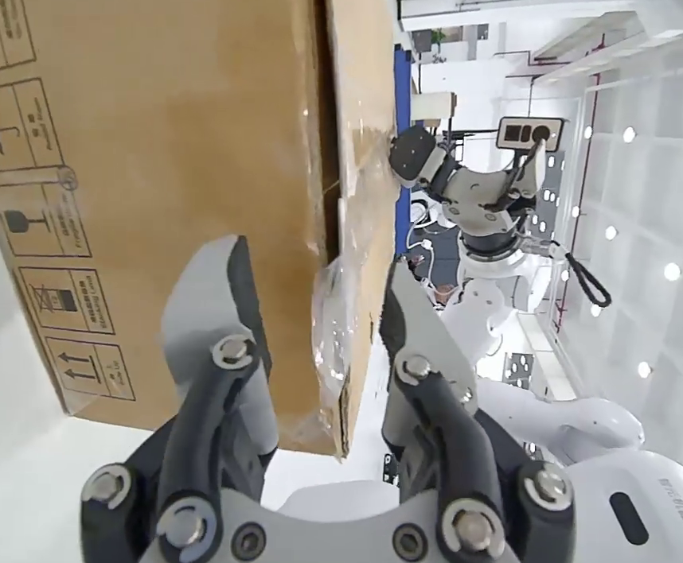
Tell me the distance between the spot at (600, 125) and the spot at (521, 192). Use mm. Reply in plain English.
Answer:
That's roughly 8085 mm.
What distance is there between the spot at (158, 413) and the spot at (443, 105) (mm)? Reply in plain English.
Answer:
Best guess: 1182 mm.
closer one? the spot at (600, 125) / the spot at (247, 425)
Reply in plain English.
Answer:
Going with the spot at (247, 425).
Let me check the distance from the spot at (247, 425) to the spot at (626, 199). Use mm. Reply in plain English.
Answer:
Somewhere around 7547 mm.
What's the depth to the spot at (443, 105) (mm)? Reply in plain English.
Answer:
1130 mm, roughly.
